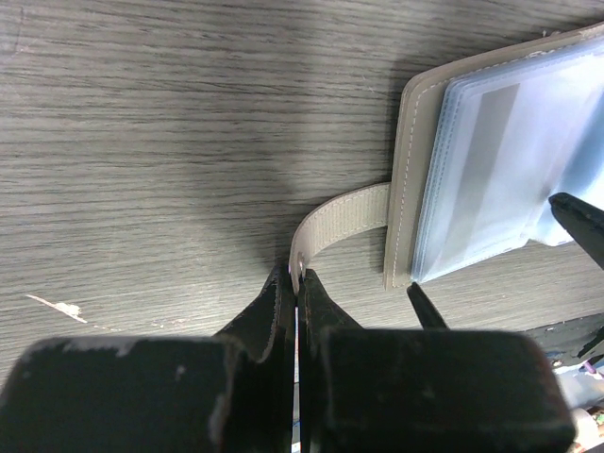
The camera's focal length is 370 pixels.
- what is distance of the surface at (x=286, y=32) to the camera
Use meters.
- About 0.089m
- Which one is less deep in the scene, the surface at (x=354, y=147) or the surface at (x=163, y=364)?
- The surface at (x=163, y=364)
- how about the surface at (x=512, y=77), is it farther than 0.057m from the camera
- Yes
